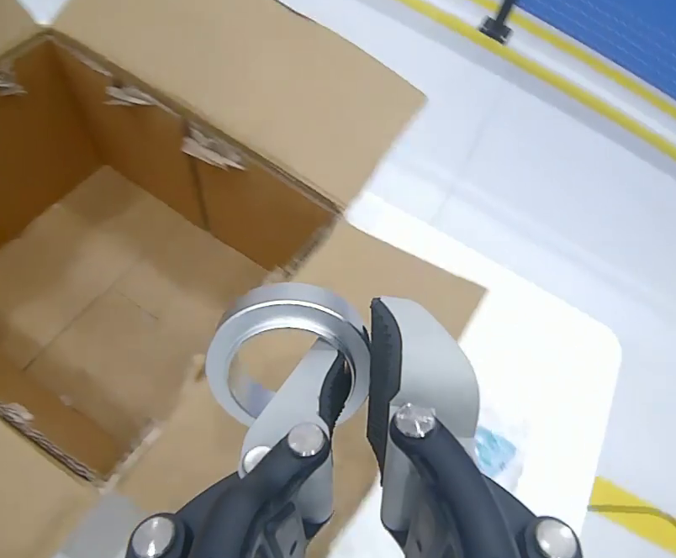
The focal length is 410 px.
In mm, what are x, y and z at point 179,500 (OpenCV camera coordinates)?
(-82, 115, 211)

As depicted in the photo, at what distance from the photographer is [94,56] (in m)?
0.34

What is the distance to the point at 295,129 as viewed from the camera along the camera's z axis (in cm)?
32.7

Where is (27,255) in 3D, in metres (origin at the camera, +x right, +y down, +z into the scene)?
(-0.313, -0.022, 0.431)

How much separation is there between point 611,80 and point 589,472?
210.6 cm

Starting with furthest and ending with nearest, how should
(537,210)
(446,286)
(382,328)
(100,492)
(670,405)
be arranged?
(537,210), (670,405), (446,286), (100,492), (382,328)

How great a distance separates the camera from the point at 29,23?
354mm

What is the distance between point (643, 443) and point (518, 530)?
4.549 feet

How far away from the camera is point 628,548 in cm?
92.7

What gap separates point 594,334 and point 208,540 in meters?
0.53

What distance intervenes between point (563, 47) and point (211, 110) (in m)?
2.14

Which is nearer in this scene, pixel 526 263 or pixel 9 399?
pixel 9 399

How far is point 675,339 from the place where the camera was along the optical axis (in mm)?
1256

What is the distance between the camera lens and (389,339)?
0.10 m

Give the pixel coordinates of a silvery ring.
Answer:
[283, 300]

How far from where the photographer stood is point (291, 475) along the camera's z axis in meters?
0.08

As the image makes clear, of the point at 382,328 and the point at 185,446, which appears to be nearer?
the point at 382,328

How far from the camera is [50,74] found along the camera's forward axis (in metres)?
0.38
